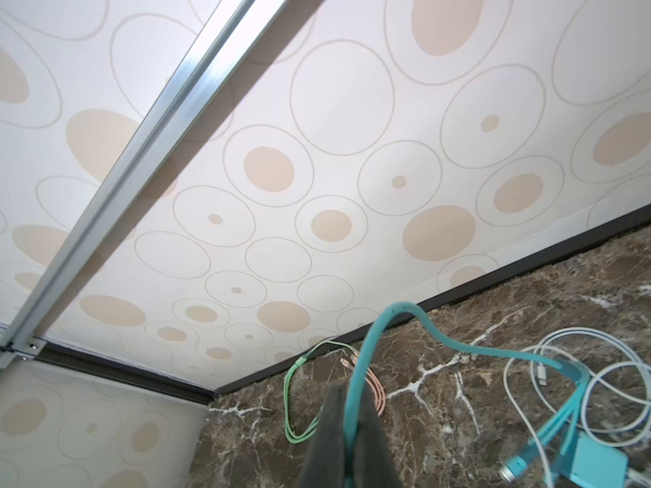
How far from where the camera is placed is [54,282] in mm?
438

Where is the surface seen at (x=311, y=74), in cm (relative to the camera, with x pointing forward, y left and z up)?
(25.6, 1.2, 14.9)

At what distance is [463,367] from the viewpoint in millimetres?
360

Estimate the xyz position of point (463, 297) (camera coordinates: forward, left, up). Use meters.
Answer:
(0.427, -0.225, -0.081)

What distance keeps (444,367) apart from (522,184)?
0.25 m

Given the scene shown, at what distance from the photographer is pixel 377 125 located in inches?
11.24

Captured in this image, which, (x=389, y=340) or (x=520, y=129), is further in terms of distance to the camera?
(x=389, y=340)

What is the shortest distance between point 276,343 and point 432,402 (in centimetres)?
36.8

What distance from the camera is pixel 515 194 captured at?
33.1cm

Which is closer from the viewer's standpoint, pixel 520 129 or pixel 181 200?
pixel 520 129

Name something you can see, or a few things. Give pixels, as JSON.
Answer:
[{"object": "thin teal cable", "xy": [401, 309]}]

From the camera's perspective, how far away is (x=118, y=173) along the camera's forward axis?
29.8cm

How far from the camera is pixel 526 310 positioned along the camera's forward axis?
0.34 meters

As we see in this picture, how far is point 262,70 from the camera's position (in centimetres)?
25.7

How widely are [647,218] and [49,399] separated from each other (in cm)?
106.8

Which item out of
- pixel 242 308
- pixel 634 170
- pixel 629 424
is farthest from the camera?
pixel 242 308

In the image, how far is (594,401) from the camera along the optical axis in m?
0.26

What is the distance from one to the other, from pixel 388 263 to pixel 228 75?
318 millimetres
